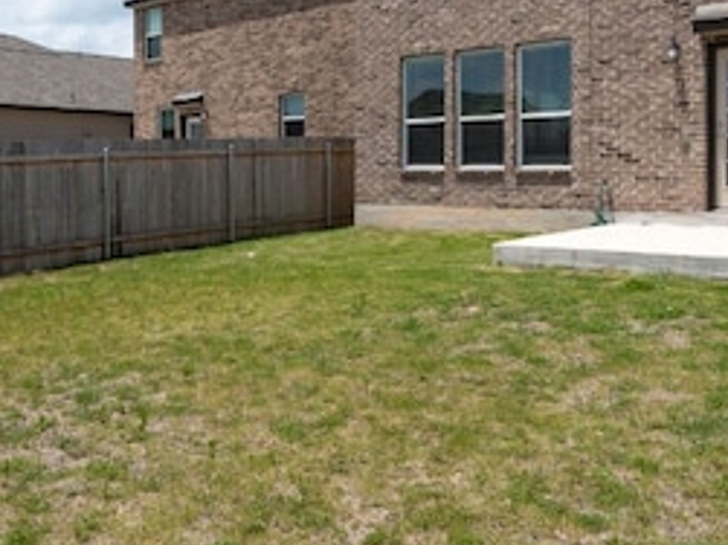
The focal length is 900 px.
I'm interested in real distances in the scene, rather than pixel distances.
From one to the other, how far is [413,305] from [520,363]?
224 centimetres

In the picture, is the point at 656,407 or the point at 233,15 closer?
the point at 656,407

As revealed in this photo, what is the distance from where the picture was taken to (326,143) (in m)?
17.4

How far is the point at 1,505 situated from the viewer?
14.0 feet

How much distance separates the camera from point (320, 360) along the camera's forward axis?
6.68 metres

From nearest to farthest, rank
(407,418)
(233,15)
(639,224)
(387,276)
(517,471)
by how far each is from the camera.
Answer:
(517,471)
(407,418)
(387,276)
(639,224)
(233,15)

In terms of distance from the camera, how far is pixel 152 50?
2371 cm

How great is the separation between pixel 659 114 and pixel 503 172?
9.54 ft

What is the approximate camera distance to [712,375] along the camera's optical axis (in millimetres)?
5958

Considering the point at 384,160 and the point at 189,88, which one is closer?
the point at 384,160

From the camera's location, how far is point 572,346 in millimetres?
6789

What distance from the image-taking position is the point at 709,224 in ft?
41.1

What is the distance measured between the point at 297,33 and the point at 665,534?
17550 mm

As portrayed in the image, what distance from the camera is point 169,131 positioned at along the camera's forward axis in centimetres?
2339

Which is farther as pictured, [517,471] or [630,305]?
[630,305]

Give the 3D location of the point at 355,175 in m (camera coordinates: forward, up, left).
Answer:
(17.47, 1.94, 0.18)

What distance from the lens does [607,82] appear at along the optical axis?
44.4 feet

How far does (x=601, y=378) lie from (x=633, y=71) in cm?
853

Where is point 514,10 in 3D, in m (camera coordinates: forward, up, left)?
(14.54, 4.36, -2.49)

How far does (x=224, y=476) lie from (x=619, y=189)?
1036 centimetres

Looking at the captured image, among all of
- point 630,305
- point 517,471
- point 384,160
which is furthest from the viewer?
point 384,160

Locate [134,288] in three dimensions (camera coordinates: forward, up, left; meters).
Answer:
(10.64, -0.16, 2.71)

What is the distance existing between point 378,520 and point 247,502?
626 millimetres
